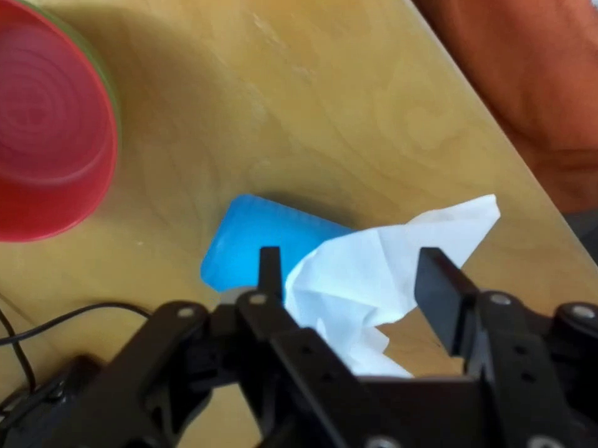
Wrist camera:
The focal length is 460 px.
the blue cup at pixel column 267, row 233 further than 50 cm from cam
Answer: no
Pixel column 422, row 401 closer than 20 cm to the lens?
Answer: yes
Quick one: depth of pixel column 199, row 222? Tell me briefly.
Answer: 28.7 cm.
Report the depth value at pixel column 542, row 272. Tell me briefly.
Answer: It's 32.9 cm away.
